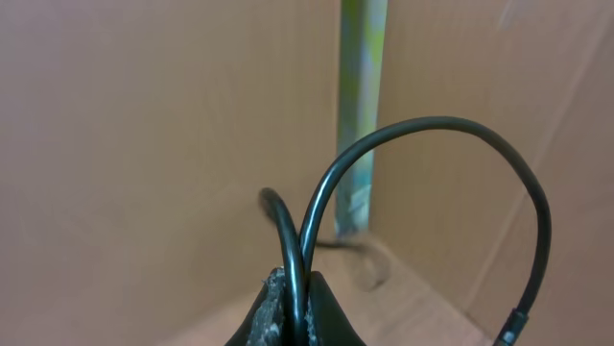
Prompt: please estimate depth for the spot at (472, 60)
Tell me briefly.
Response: In camera coordinates, the spot at (472, 60) has a depth of 0.317 metres.

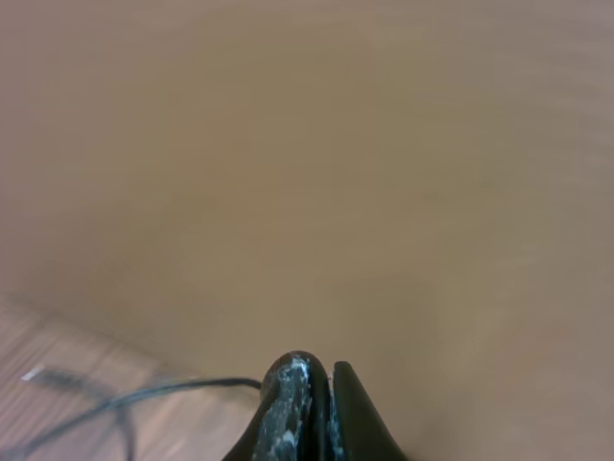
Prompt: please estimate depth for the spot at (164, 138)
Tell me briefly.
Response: In camera coordinates, the spot at (164, 138) has a depth of 0.179 metres.

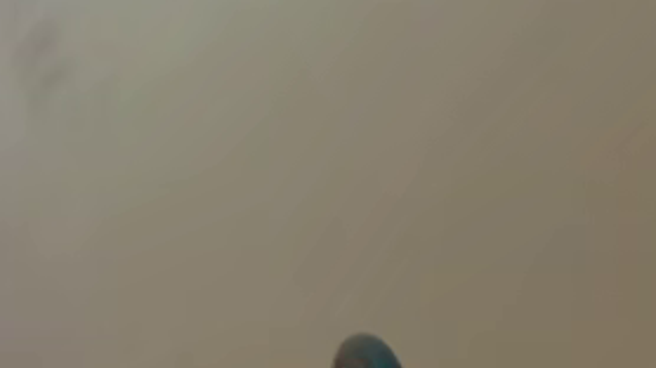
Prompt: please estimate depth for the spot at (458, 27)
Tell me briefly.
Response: In camera coordinates, the spot at (458, 27) has a depth of 0.488 metres.

